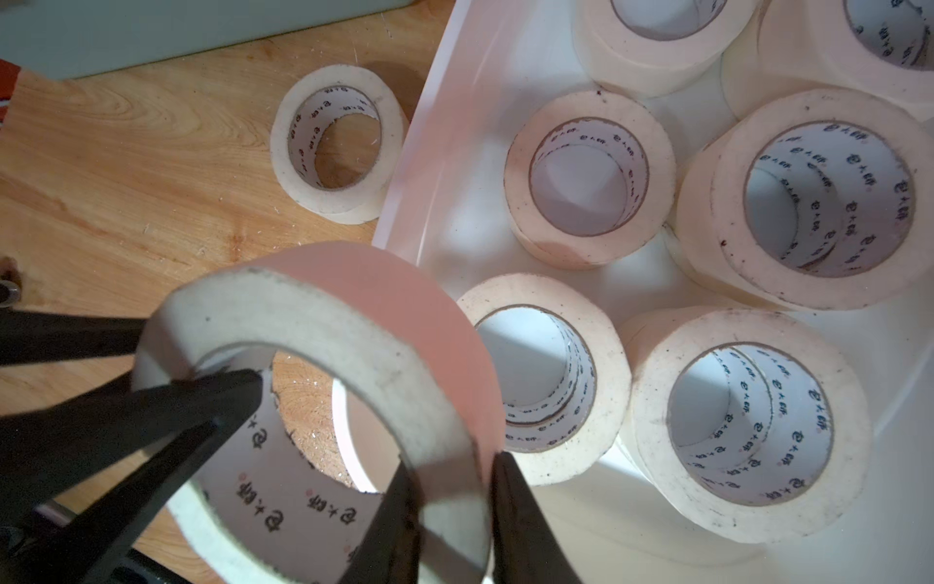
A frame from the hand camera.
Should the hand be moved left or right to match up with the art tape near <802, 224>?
Easy: right.
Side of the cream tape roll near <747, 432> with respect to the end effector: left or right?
Right.
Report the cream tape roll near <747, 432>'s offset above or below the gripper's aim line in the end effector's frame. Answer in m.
Move 0.092 m down.
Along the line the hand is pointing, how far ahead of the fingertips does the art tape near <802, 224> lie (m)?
Approx. 0.167 m.
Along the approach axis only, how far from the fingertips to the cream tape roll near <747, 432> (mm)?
94 mm ahead.
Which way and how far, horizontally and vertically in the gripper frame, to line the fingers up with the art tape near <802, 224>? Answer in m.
Move 0.245 m right and 0.021 m up.
